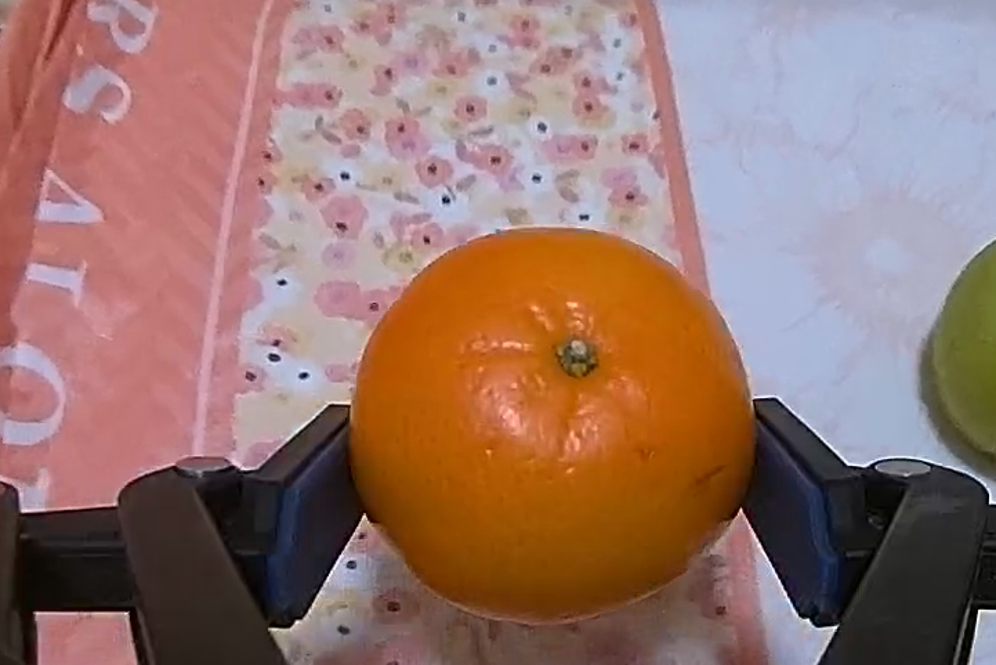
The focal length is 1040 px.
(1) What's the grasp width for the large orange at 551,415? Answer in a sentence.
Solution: The large orange at 551,415 is approximately 5.4 cm in width.
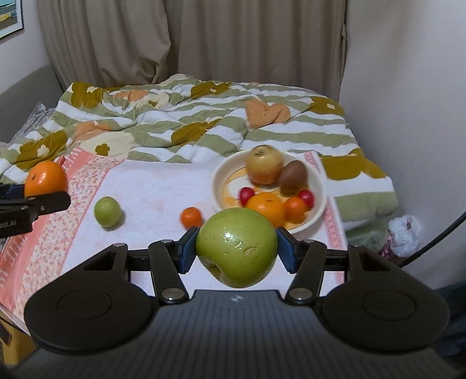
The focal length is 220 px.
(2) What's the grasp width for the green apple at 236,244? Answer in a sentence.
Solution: The green apple at 236,244 is approximately 4.7 cm in width.
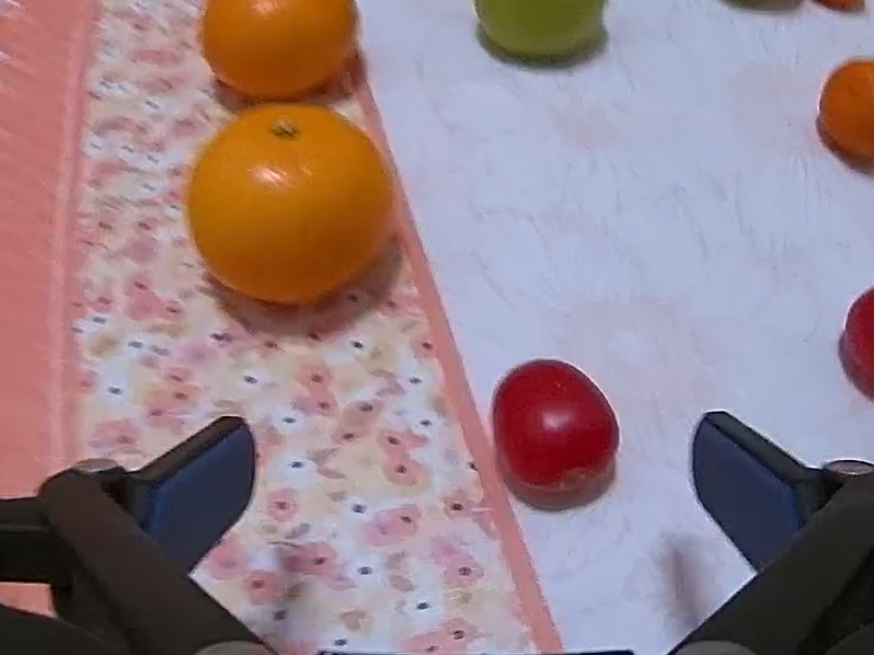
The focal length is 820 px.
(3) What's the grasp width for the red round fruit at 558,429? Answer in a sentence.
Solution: The red round fruit at 558,429 is approximately 2.9 cm in width.
